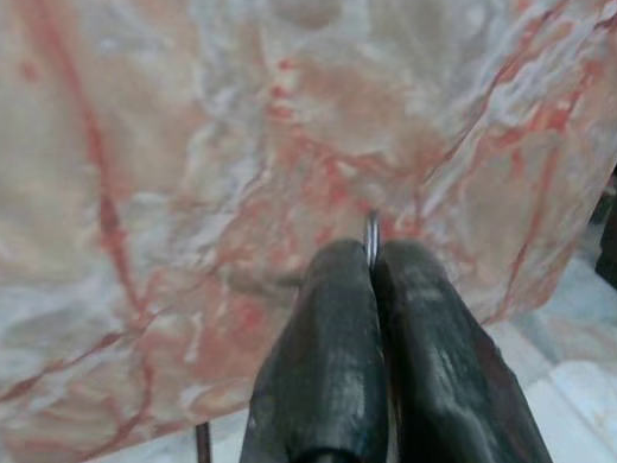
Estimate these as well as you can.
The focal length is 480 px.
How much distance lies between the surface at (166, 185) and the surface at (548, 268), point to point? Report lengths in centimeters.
Close to 71.5 centimeters.
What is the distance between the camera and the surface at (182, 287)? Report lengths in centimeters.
I'd estimate 48.0 centimeters.
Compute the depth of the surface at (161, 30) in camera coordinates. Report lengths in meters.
0.343 meters or so.
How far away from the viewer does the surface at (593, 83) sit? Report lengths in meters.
It's 0.596 meters away.
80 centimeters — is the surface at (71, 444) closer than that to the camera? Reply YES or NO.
YES.
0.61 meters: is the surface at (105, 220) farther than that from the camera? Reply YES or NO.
NO.
